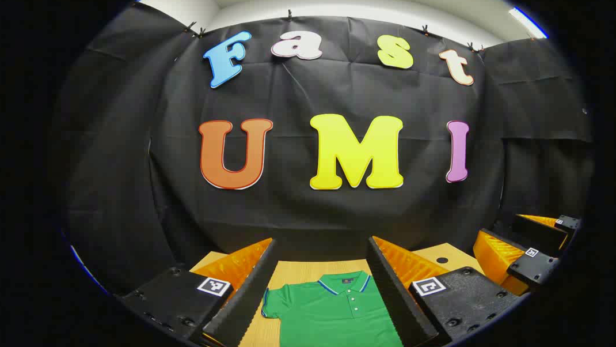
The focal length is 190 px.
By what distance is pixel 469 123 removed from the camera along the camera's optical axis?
22.02 inches

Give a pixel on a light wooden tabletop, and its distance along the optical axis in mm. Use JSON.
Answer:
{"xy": [305, 271], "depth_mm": 572}

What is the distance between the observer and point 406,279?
75 millimetres

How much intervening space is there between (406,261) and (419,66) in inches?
35.40

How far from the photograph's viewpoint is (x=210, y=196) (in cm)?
64.2

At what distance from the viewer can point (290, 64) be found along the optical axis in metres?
0.637

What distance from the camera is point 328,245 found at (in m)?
0.640

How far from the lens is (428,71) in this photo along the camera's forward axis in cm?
57.7

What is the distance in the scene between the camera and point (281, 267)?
23.55 inches

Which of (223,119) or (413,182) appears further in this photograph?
(223,119)

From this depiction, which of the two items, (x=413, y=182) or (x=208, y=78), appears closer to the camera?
(x=413, y=182)

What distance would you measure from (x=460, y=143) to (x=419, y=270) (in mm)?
774

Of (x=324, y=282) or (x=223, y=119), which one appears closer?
(x=324, y=282)

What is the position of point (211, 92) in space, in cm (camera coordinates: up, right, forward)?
(39.2, -43.5, 65.7)

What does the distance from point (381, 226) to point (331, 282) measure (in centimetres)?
29.3

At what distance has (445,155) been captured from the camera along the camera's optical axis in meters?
0.573

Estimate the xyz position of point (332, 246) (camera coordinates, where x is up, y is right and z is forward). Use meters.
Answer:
(-0.313, 0.086, 0.641)

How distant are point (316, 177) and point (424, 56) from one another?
0.832 meters
